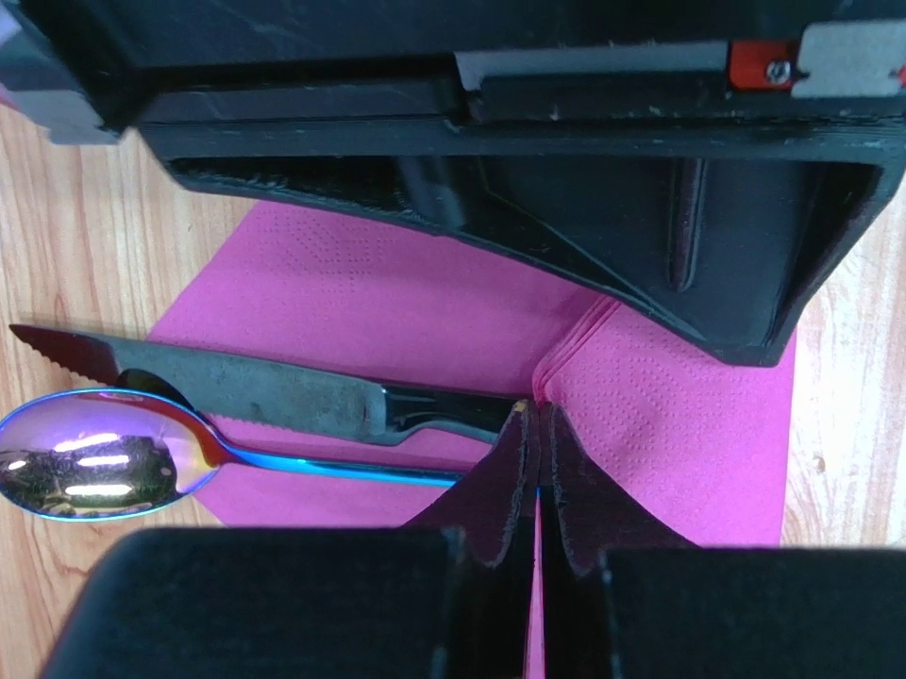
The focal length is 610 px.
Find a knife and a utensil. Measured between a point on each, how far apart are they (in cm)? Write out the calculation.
Knife: pixel (256, 389), depth ≈ 17.5 cm
Utensil: pixel (101, 454), depth ≈ 16.5 cm
Gap across the image ≈ 4.2 cm
Depth gap = 17.5 - 16.5 = 1.0 cm
Straight-line distance = √(gap across the image² + depth gap²) = √(4.2² + 1.0²) = 4.3 cm
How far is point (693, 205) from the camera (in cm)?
9.8
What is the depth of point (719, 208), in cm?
10.0
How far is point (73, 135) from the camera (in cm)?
6.9
